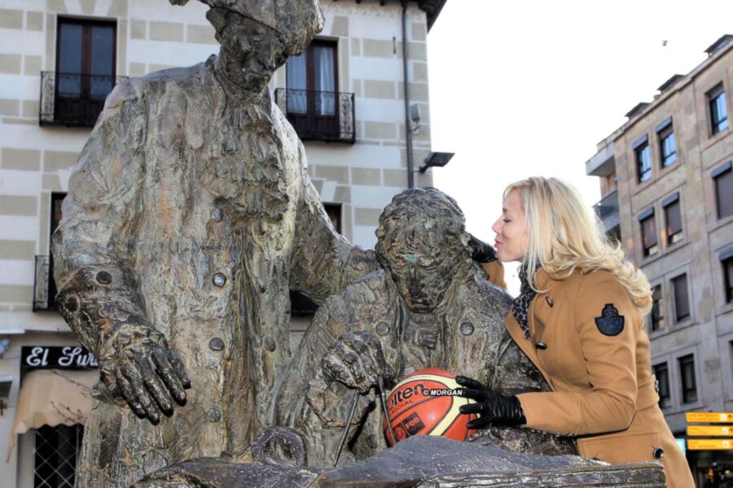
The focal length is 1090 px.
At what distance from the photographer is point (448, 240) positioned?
9.89 ft

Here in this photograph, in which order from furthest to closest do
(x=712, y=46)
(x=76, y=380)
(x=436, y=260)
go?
(x=712, y=46)
(x=76, y=380)
(x=436, y=260)

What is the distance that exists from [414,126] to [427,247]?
17.0 meters

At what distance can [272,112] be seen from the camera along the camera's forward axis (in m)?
3.19

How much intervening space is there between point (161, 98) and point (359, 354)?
0.97 m

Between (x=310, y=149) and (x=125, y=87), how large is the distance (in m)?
16.1

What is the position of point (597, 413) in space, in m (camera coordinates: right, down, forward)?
(0.60, 0.44, 2.85)

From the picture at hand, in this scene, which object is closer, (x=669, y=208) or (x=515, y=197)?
(x=515, y=197)

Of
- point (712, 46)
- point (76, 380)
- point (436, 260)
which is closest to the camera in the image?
point (436, 260)

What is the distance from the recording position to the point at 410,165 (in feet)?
64.3

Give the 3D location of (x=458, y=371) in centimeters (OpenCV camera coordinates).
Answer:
(25, 35, 298)

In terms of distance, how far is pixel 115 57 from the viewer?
18875 millimetres

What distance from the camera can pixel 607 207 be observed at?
135ft

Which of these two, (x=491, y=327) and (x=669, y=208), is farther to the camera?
(x=669, y=208)

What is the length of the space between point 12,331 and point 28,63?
15.2 feet

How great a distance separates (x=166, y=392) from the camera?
2.66 metres

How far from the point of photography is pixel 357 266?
11.0 ft

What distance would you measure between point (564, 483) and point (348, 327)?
3.99ft

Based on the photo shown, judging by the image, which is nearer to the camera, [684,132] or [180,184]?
[180,184]

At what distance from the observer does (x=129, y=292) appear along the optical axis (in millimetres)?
2844

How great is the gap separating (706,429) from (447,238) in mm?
27923

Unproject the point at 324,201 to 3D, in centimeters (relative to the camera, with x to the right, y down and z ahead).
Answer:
(-74, -75, 1930)

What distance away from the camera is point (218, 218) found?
9.99 feet
